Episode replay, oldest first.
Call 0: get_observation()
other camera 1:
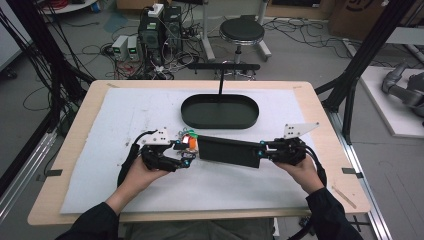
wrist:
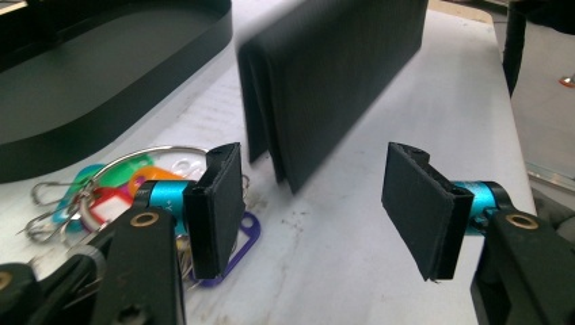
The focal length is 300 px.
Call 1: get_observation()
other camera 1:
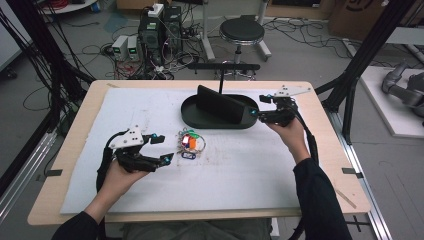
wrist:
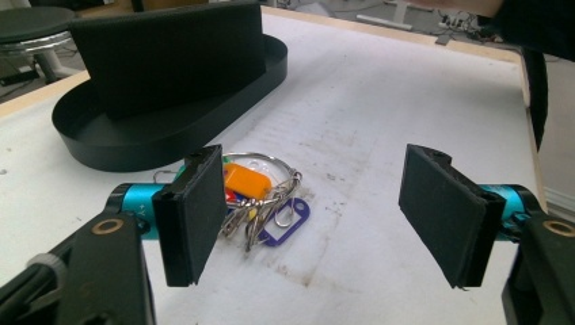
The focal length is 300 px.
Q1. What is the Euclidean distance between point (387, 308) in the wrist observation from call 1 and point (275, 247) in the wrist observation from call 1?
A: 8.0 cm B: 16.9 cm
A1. A

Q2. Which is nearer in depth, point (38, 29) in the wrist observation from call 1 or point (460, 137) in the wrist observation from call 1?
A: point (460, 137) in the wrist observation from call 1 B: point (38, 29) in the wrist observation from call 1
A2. A

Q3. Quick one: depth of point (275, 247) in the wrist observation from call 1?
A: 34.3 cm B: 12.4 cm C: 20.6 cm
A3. C

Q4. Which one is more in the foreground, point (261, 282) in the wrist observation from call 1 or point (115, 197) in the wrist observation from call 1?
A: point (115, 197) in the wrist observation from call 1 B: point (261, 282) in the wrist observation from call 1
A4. A

